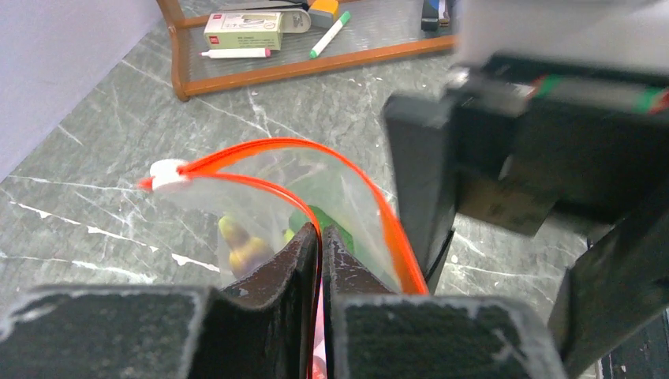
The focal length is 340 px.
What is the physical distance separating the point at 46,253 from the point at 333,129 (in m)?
0.37

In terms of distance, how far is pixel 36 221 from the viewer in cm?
40.7

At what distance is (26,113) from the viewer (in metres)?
0.45

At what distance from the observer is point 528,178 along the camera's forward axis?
122 millimetres

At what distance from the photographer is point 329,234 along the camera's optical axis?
128 mm

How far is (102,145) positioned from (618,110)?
547mm

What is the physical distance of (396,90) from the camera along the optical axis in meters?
0.50

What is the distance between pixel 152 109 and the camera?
499 millimetres

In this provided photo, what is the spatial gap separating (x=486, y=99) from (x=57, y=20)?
1.953ft

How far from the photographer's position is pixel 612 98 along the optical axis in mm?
89

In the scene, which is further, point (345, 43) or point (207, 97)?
point (345, 43)

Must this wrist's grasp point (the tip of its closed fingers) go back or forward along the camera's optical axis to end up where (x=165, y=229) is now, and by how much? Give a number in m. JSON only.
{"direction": "forward", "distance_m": 0.245}

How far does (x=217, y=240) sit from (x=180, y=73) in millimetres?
263

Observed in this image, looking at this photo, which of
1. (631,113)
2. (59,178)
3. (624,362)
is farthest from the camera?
(59,178)

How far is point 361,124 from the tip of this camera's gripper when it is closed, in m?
0.34

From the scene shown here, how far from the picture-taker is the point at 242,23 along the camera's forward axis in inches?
19.97

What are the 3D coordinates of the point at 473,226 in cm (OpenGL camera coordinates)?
(15.7, -3.9, -38.2)

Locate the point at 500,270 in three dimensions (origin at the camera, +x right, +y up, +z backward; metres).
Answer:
(0.174, -0.082, -0.354)

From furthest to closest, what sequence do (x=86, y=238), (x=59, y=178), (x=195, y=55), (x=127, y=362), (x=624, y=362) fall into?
(x=195, y=55)
(x=59, y=178)
(x=86, y=238)
(x=624, y=362)
(x=127, y=362)

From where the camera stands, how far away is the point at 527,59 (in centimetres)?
10.1

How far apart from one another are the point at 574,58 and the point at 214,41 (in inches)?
20.43

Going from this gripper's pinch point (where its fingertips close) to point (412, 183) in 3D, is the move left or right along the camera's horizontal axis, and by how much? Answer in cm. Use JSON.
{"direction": "right", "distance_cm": 3.5}

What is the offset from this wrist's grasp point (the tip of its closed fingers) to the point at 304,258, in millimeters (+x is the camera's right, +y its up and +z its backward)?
(-3, -3, 46)

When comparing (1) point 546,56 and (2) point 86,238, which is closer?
(1) point 546,56

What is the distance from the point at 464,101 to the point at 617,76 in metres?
0.04

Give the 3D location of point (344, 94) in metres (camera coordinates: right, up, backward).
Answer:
(0.016, 0.142, -0.499)

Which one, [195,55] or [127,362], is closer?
[127,362]
